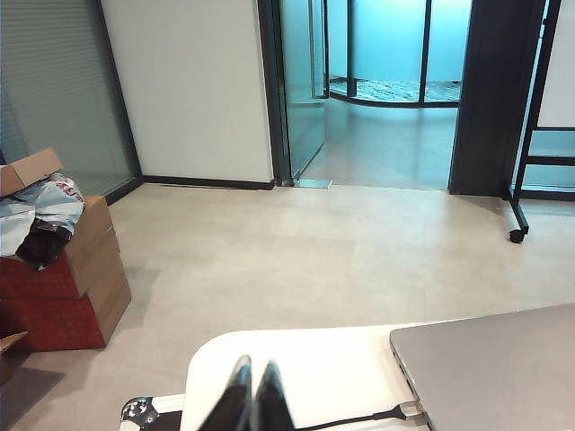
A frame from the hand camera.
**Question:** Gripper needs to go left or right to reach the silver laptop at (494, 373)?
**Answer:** right

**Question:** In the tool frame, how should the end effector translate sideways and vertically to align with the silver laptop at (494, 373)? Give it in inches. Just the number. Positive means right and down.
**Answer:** [7.2, 8.6]

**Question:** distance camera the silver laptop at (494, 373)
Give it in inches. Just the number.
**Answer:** 14.3

